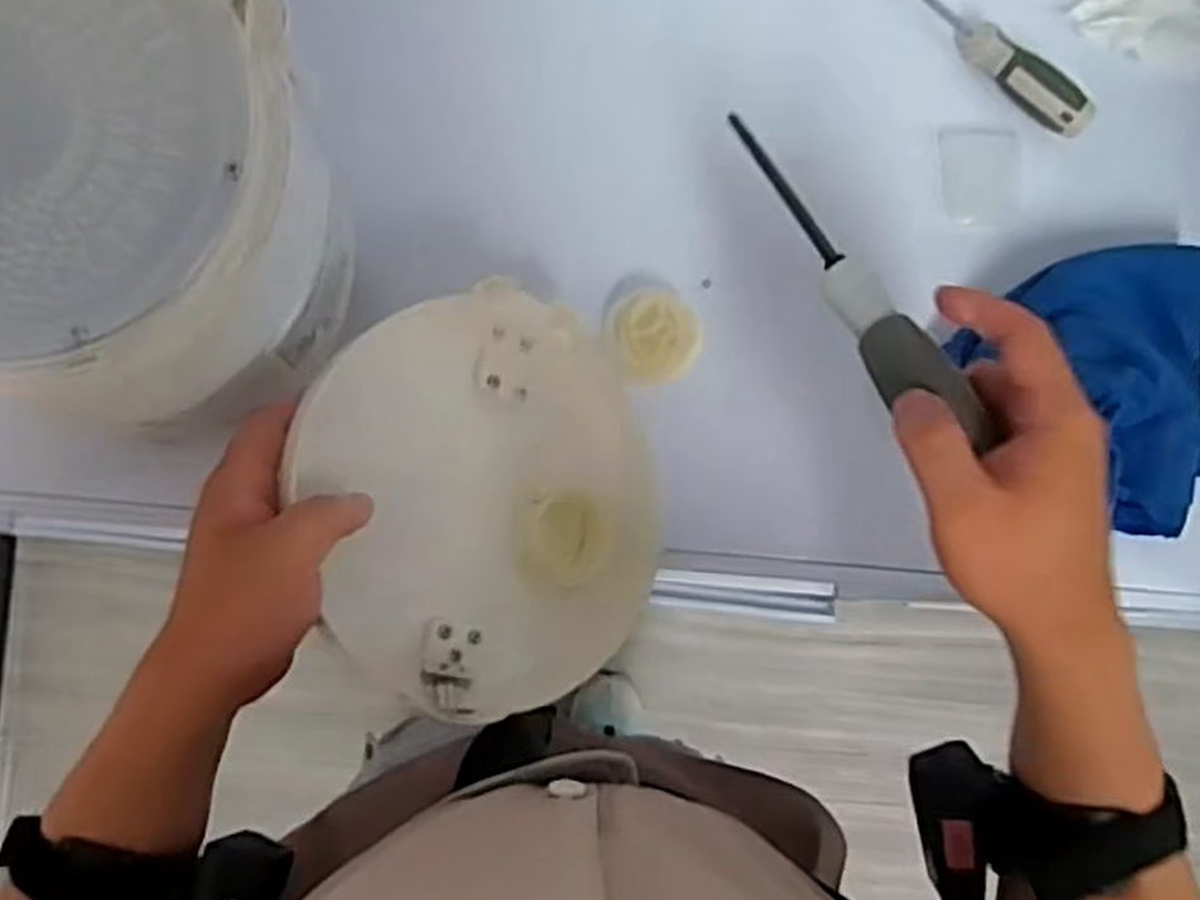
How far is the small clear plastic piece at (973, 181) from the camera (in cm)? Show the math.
Opposite edges: (978, 127), (978, 225)
Real span ≈ 6.2 cm
Span in pixels = 225 - 127 = 98 px
Focal length ≈ 1010 px
Distance = focal length * real span / span in pixels = 1010 * 6.2 / 98 = 63.9 cm
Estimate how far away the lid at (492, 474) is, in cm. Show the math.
Opposite edges: (486, 281), (486, 723)
Real span ≈ 22.6 cm
Span in pixels = 723 - 281 = 442 px
Distance = focal length * real span / span in pixels = 1010 * 22.6 / 442 = 51.6 cm
